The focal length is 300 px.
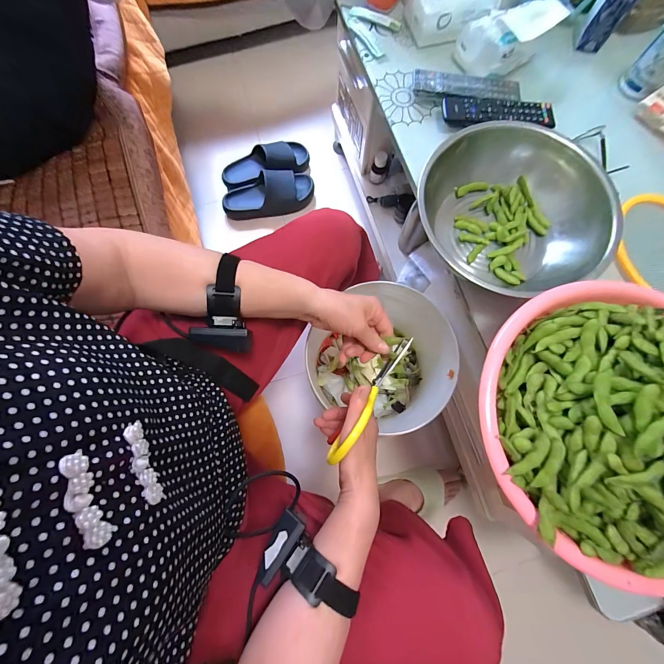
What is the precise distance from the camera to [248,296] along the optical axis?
346mm

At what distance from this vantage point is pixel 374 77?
0.562 metres

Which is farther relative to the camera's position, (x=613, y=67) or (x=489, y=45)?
(x=613, y=67)

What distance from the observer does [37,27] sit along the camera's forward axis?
17.86 inches

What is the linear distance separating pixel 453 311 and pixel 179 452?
1.655 ft

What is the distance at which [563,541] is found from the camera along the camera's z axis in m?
0.301

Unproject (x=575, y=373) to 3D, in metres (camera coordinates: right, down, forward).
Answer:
(0.261, 0.045, 0.323)

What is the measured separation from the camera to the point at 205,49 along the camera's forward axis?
1.056 meters

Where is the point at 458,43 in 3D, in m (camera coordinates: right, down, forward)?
(0.234, -0.532, 0.557)

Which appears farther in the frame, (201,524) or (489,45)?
(489,45)

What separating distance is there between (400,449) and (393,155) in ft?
2.519

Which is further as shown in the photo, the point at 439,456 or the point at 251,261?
the point at 439,456

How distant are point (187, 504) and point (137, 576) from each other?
0.071 meters

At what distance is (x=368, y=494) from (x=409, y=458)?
1.657 feet

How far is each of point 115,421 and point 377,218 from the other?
2.516ft

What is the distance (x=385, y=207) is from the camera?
0.827 meters

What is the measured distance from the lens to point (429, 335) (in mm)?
667

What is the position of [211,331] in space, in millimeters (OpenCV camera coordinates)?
(-143, 0, 359)

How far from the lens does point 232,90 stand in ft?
3.493

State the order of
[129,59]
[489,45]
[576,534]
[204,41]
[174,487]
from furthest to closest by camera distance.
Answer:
1. [204,41]
2. [129,59]
3. [489,45]
4. [576,534]
5. [174,487]

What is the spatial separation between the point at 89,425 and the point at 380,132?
2.678 feet

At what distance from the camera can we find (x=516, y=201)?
1.565 ft

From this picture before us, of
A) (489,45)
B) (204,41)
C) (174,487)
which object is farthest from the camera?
(204,41)
